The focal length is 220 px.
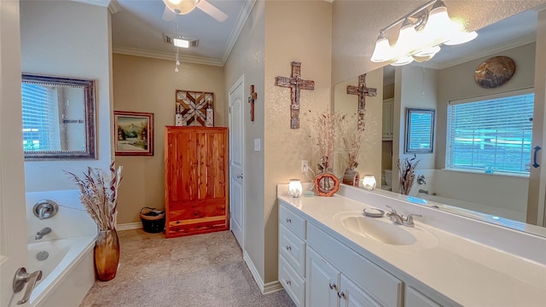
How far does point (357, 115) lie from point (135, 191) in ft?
10.8

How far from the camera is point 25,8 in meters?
2.00

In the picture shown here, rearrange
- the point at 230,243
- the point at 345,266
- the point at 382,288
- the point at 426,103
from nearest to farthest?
the point at 382,288 → the point at 345,266 → the point at 426,103 → the point at 230,243

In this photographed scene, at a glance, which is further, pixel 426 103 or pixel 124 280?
pixel 124 280

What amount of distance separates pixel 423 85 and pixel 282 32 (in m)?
1.21

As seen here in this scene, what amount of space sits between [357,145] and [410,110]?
54cm

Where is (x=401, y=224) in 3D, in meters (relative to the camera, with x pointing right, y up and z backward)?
(0.75, -0.42, -1.31)

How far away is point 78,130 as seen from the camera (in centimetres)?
218

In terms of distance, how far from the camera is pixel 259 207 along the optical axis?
2109 mm

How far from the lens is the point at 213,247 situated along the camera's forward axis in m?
2.85

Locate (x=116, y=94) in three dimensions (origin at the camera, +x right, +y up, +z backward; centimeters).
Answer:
(-227, 86, -326)

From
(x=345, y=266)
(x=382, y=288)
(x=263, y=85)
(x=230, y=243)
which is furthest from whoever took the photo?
(x=230, y=243)

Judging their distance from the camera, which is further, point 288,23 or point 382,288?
point 288,23

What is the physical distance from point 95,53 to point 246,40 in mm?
1487

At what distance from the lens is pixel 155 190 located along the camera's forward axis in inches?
139

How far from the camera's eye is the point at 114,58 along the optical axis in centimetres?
325

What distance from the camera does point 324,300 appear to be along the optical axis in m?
1.36

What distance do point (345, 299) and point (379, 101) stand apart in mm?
1400

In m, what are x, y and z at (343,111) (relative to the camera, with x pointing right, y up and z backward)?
(0.64, 0.39, -2.05)

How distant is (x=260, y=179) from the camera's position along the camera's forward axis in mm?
2074

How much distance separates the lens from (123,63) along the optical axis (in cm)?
329

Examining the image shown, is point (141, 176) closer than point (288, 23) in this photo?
No

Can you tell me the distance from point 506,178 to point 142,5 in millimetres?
3208
